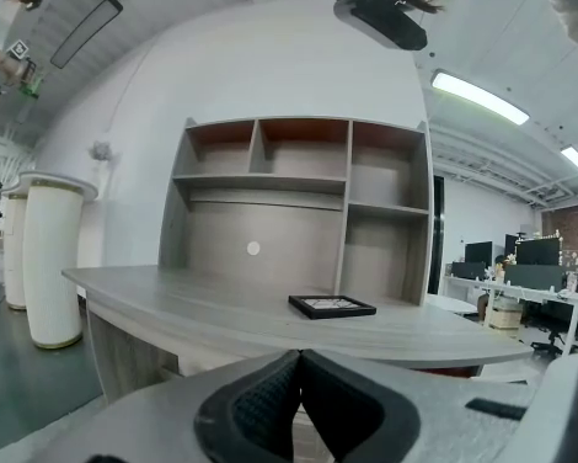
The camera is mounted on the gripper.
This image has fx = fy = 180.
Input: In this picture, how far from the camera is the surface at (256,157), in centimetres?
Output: about 61.6 centimetres
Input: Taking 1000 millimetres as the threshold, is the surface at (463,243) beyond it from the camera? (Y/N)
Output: Y
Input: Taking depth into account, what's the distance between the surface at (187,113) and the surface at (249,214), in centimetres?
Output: about 67.3 centimetres
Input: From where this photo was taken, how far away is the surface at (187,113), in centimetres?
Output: about 82.7 centimetres
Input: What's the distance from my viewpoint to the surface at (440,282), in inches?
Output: about 109.5 inches
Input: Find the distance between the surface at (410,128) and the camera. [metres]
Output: about 0.513 metres
